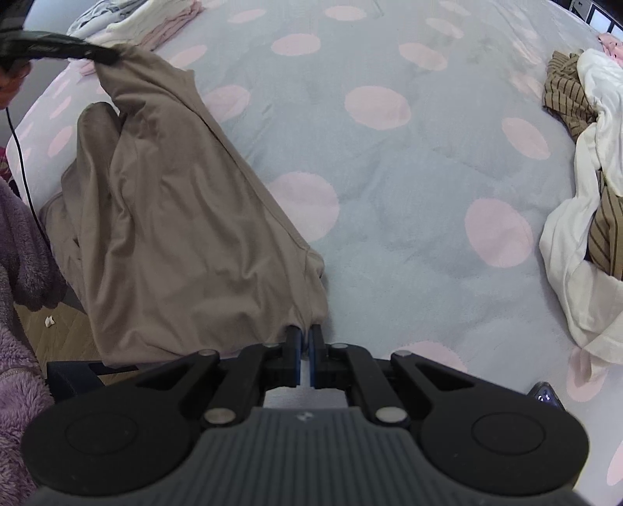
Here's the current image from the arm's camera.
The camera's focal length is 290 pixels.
<question>Find the distance between pixel column 426, row 138 and the camera.
[a] 260 millimeters
[b] 949 millimeters
[c] 497 millimeters</question>
<answer>a</answer>
<question>Can you tell me whether pixel column 397, row 174 or pixel column 246, row 368 is closer to the camera?
[a] pixel column 246, row 368
[b] pixel column 397, row 174</question>
<answer>a</answer>
<question>i need the depth for pixel column 172, row 334
[a] 190 millimeters
[b] 289 millimeters
[c] 441 millimeters</question>
<answer>a</answer>
<question>Compute the depth of pixel column 284, row 106 in camera coordinates.
[a] 517 millimeters
[b] 293 millimeters</question>
<answer>b</answer>
<question>Camera-to-pixel column 520, row 170 range?
[a] 468 millimeters
[b] 236 millimeters</question>
<answer>b</answer>
<question>what is distance of pixel column 230, row 333 to the camera
[a] 182 millimeters
[b] 450 millimeters
[c] 286 millimeters
[d] 116 millimeters</question>
<answer>a</answer>
<question>Estimate the true distance between pixel column 172, row 334 and pixel column 520, row 170.
[a] 357 millimeters
[b] 197 millimeters
[c] 60 millimeters
[d] 108 millimeters</question>
<answer>a</answer>
